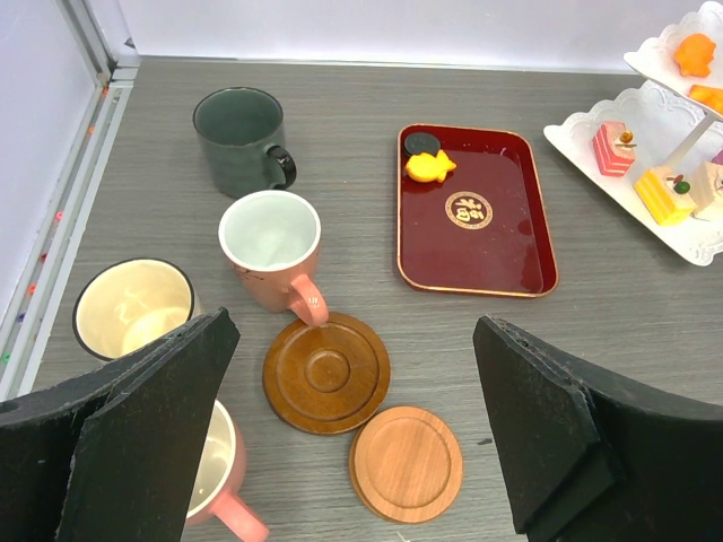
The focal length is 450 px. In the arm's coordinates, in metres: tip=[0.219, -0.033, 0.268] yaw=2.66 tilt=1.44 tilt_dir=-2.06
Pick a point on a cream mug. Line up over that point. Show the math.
Cream mug: at (139, 298)
Where the gripper would land: (338, 461)
Error right in the image ~ -0.171 m
Error up in the image ~ 0.118 m
Image right, in the arm's axes = (cos(yaw), sin(yaw)) = (cos(2.66), sin(2.66)) = (-0.886, 0.463)
Image up, in the arm's axes = (-sin(yaw), cos(yaw)) = (-0.463, -0.886)
Move = error right * image right + error up * image up = -0.171 * (-0.886, 0.463) + 0.118 * (-0.463, -0.886) = (0.097, -0.184) m
Target = tip + move = (0.219, -0.033) + (0.097, -0.184) = (0.316, -0.217) m
Distance to move = sqrt(0.097**2 + (-0.184)**2) = 0.208 m
Already lined up (within 0.02 m)? 0.208 >= 0.02, so no
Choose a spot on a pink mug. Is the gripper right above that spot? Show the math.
Pink mug: at (269, 230)
Where the gripper would land: (338, 461)
Error right in the image ~ -0.067 m
Error up in the image ~ 0.185 m
Image right, in the arm's axes = (cos(yaw), sin(yaw)) = (cos(2.66), sin(2.66)) = (-0.886, 0.463)
Image up, in the arm's axes = (-sin(yaw), cos(yaw)) = (-0.463, -0.886)
Move = error right * image right + error up * image up = -0.067 * (-0.886, 0.463) + 0.185 * (-0.463, -0.886) = (-0.026, -0.195) m
Target = tip + move = (0.219, -0.033) + (-0.026, -0.195) = (0.193, -0.228) m
Distance to move = sqrt((-0.026)**2 + (-0.195)**2) = 0.197 m
Lined up (within 0.02 m)? 0.197 >= 0.02, so no
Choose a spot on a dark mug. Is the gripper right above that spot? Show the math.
Dark mug: at (237, 121)
Where the gripper would land: (338, 461)
Error right in the image ~ -0.118 m
Error up in the image ~ 0.338 m
Image right, in the arm's axes = (cos(yaw), sin(yaw)) = (cos(2.66), sin(2.66)) = (-0.886, 0.463)
Image up, in the arm's axes = (-sin(yaw), cos(yaw)) = (-0.463, -0.886)
Move = error right * image right + error up * image up = -0.118 * (-0.886, 0.463) + 0.338 * (-0.463, -0.886) = (-0.052, -0.354) m
Target = tip + move = (0.219, -0.033) + (-0.052, -0.354) = (0.167, -0.387) m
Distance to move = sqrt((-0.052)**2 + (-0.354)**2) = 0.358 m
Lined up (within 0.02 m)? 0.358 >= 0.02, so no
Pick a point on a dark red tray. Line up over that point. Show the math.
Dark red tray: at (498, 256)
Where the gripper would land: (338, 461)
Error right in the image ~ 0.170 m
Error up in the image ~ 0.206 m
Image right, in the arm's axes = (cos(yaw), sin(yaw)) = (cos(2.66), sin(2.66)) = (-0.886, 0.463)
Image up, in the arm's axes = (-sin(yaw), cos(yaw)) = (-0.463, -0.886)
Move = error right * image right + error up * image up = 0.170 * (-0.886, 0.463) + 0.206 * (-0.463, -0.886) = (-0.246, -0.104) m
Target = tip + move = (0.219, -0.033) + (-0.246, -0.104) = (-0.027, -0.137) m
Distance to move = sqrt((-0.246)**2 + (-0.104)**2) = 0.267 m
Already lined up (within 0.02 m)? 0.267 >= 0.02, so no
